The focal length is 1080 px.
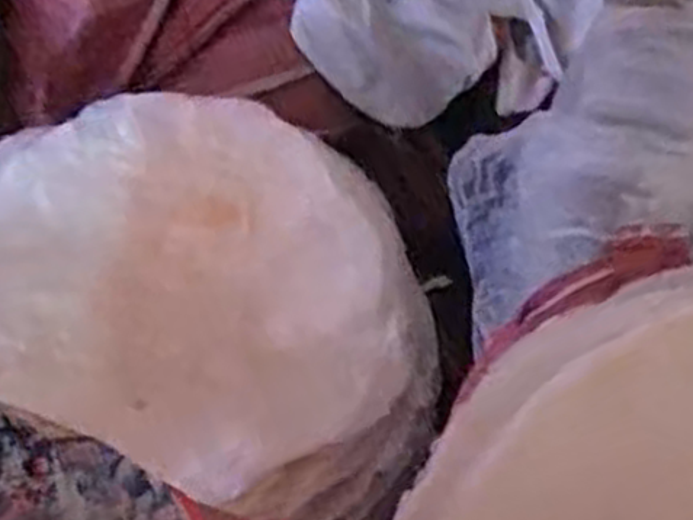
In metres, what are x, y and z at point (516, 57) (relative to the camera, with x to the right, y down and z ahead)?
(0.152, -0.180, 0.966)

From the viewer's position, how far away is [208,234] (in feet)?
2.796

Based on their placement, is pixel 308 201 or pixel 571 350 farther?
pixel 308 201

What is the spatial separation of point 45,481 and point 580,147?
1.174ft

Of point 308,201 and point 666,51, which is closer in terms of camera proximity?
point 666,51

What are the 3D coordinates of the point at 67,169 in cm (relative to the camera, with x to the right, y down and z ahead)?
(-21.4, -6.9, 87.1)

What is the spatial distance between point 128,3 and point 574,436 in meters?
0.756

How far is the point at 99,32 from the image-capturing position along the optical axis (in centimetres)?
108.1

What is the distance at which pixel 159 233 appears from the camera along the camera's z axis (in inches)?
33.85

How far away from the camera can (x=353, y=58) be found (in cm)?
104.2

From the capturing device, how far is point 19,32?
3.537 ft

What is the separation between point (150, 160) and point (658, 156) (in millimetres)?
439

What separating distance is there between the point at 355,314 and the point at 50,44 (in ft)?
1.518

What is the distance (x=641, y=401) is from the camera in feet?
1.486

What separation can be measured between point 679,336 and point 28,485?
0.292 m

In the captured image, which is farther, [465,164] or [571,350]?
[465,164]

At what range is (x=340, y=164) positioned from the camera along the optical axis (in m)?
0.835

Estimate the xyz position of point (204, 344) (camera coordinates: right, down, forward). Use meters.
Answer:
(-0.107, 0.066, 0.841)

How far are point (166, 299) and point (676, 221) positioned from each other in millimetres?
448

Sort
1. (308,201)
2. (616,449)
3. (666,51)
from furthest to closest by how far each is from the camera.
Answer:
(308,201) > (666,51) > (616,449)

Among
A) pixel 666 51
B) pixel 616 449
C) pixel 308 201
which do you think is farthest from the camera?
pixel 308 201

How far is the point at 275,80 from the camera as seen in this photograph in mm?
1073

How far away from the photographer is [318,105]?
1.083 meters
